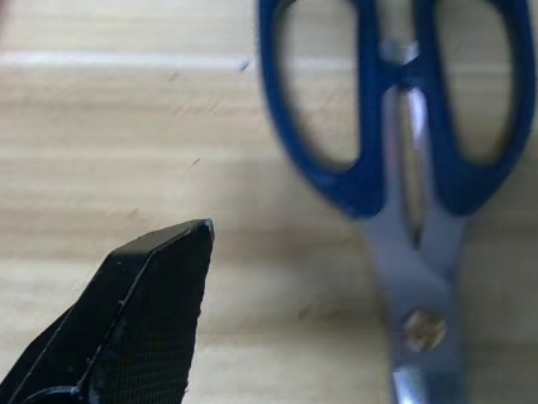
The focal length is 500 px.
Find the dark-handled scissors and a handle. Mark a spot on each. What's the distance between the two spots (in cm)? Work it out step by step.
Dark-handled scissors: at (417, 271), depth ~ 13.1 cm
Handle: at (463, 184), depth ~ 13.9 cm
Offset across the image ~ 2.7 cm
Depth offset = 13.9 - 13.1 = 0.8 cm
Total distance = sqrt(offset across the image**2 + depth offset**2) = sqrt(2.7**2 + 0.8**2) = 2.8 cm
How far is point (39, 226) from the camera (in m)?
0.133
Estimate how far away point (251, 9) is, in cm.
15.6
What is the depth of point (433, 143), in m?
0.142
